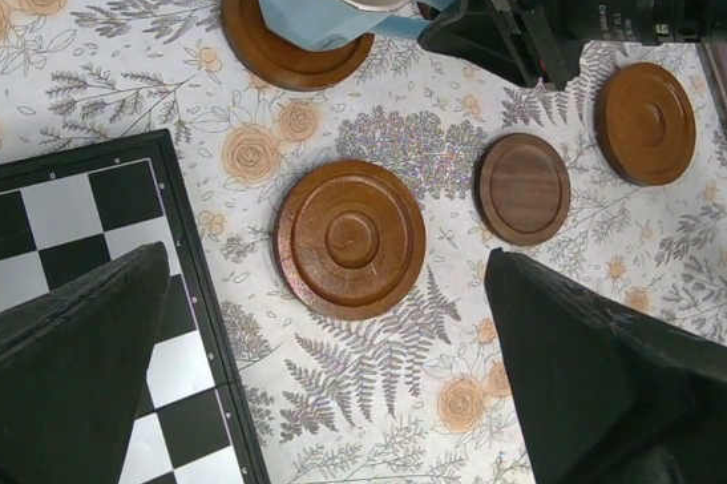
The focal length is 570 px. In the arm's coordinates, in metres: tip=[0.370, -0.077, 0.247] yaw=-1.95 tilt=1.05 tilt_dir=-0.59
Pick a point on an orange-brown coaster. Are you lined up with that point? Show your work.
Orange-brown coaster: at (351, 234)
Going straight down, the gripper lands at: (212, 269)
Error right in the image ≈ 0.097 m
Error up in the image ≈ 0.025 m
Image right, in the arm's axes = (cos(yaw), sin(yaw)) = (cos(-1.95), sin(-1.95)) = (-0.370, -0.929)
Image up, in the arm's axes = (-sin(yaw), cos(yaw)) = (0.929, -0.370)
Move = error right × image right + error up × image up = 0.097 × (-0.370, -0.929) + 0.025 × (0.929, -0.370) = (-0.013, -0.099) m
Goal = tip + move = (0.370, -0.077) + (-0.013, -0.099) = (0.357, -0.176) m
Distance to move = √((-0.013)² + (-0.099)²) = 0.100 m
Lined up (within 0.02 m)? 0.100 ≥ 0.02, so no
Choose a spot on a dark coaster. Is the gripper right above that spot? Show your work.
Dark coaster: at (522, 194)
Going straight down, the gripper lands at: (212, 269)
Error right in the image ≈ 0.241 m
Error up in the image ≈ 0.059 m
Image right, in the arm's axes = (cos(yaw), sin(yaw)) = (cos(-1.95), sin(-1.95)) = (-0.370, -0.929)
Image up, in the arm's axes = (-sin(yaw), cos(yaw)) = (0.929, -0.370)
Move = error right × image right + error up × image up = 0.241 × (-0.370, -0.929) + 0.059 × (0.929, -0.370) = (-0.034, -0.246) m
Goal = tip + move = (0.370, -0.077) + (-0.034, -0.246) = (0.336, -0.323) m
Distance to move = √((-0.034)² + (-0.246)²) = 0.248 m
Lined up (within 0.02 m)? 0.248 ≥ 0.02, so no
